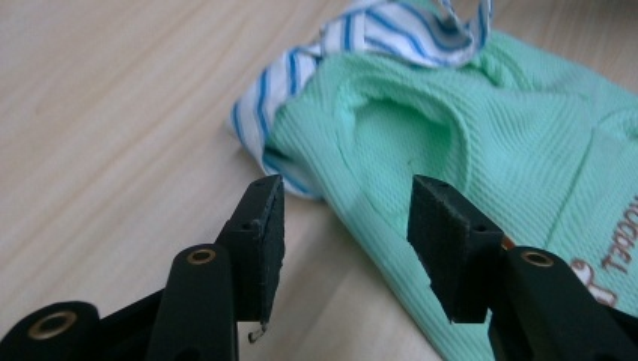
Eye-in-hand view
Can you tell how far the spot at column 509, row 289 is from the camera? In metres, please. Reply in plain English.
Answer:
The z-distance from the camera to the spot at column 509, row 289 is 0.061 m.
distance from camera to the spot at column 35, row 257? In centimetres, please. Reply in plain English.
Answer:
The camera sees the spot at column 35, row 257 at a depth of 13.7 cm.
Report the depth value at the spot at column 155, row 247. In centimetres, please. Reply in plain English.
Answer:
Looking through the camera, the spot at column 155, row 247 is about 14.0 cm away.
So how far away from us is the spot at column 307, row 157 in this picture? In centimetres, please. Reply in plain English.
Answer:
From the viewpoint of this photo, the spot at column 307, row 157 is 13.5 cm away.
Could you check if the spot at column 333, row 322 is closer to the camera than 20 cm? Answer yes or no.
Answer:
yes
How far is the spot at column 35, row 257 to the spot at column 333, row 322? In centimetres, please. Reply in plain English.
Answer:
The segment joining the spot at column 35, row 257 and the spot at column 333, row 322 has a length of 12.8 cm.
